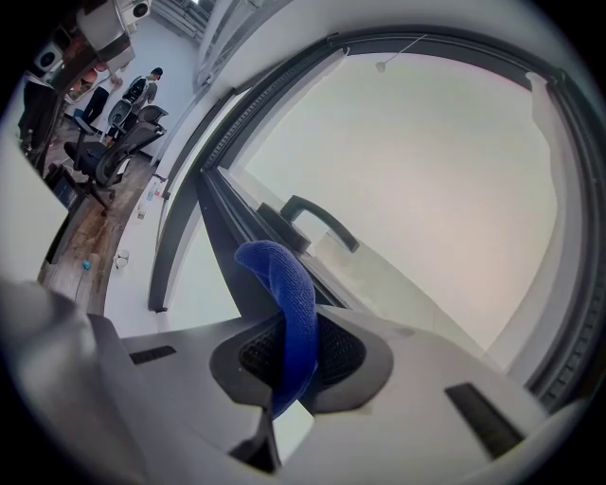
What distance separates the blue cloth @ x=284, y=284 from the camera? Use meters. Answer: Around 0.09 meters
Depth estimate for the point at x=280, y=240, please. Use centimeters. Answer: Around 19 centimeters
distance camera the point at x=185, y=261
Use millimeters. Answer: Around 505 millimeters
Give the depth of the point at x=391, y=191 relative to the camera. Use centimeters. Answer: Around 17 centimeters
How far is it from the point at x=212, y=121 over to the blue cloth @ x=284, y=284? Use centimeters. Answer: Around 231 centimeters
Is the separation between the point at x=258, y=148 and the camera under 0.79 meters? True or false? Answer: True
